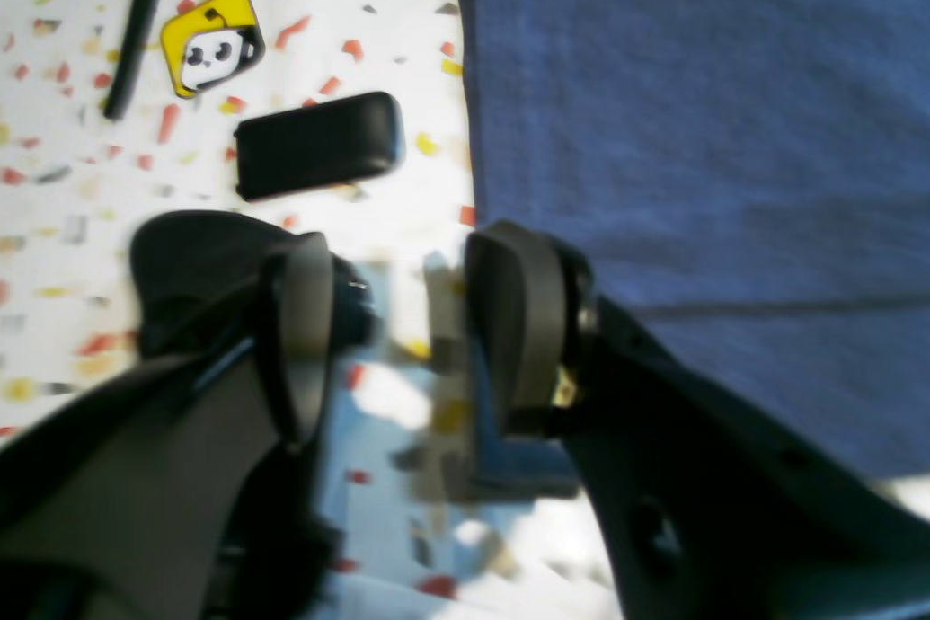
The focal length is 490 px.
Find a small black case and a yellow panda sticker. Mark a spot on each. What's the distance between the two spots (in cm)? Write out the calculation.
Small black case: pixel (318, 144), depth ≈ 20.6 cm
Yellow panda sticker: pixel (210, 41), depth ≈ 23.9 cm
Difference in the image plane ≈ 8.6 cm
Depth difference = 23.9 - 20.6 = 3.3 cm
Straight-line distance = √(difference in the image plane² + depth difference²) = √(8.6² + 3.3²) = 9.2 cm
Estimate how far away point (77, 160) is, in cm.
24.5
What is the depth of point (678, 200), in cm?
16.9
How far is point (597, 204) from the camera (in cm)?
17.6
